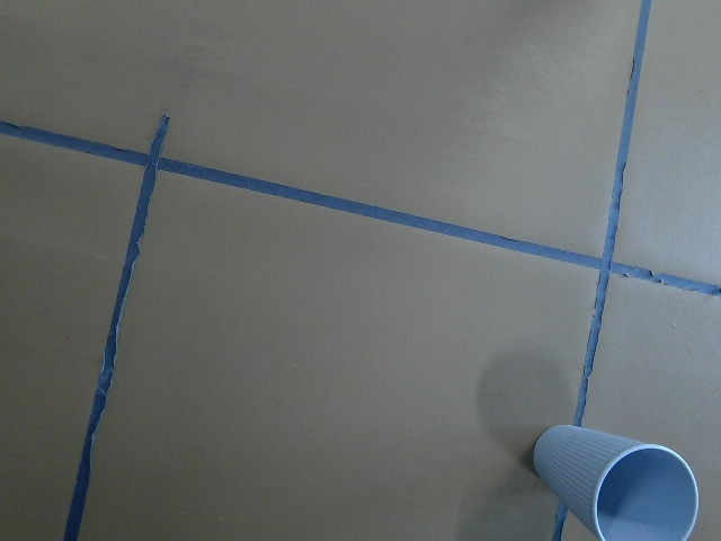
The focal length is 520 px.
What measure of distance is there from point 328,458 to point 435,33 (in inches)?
14.58

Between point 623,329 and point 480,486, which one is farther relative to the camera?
point 623,329

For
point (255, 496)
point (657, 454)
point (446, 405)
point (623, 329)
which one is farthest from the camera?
point (623, 329)

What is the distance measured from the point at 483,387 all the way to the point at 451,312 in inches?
2.79

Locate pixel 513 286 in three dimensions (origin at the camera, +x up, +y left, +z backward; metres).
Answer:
(-0.012, -0.134, -0.461)

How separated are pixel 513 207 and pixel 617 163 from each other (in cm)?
11.3

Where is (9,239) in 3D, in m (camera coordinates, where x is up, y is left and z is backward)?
(0.025, 0.261, -0.387)

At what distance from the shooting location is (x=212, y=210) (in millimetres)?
415

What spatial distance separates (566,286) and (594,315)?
0.038m

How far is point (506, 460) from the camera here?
456 millimetres

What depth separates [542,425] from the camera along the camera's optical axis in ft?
1.520

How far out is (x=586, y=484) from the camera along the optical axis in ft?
1.216

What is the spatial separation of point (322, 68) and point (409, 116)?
0.082 meters

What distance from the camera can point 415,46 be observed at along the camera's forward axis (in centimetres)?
44.9

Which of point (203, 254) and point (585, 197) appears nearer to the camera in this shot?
point (203, 254)

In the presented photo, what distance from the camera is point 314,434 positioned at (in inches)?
16.77

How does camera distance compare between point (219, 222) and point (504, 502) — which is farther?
point (504, 502)

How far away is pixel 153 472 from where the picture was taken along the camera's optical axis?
40.2cm

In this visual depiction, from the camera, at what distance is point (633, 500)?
0.413 metres

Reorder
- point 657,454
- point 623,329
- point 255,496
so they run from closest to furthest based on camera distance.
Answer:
point 657,454 < point 255,496 < point 623,329

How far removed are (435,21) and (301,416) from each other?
1.158ft

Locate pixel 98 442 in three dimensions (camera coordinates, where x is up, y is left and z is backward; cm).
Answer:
(-12.8, 19.8, -39.5)

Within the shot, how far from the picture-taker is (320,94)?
1.421 feet
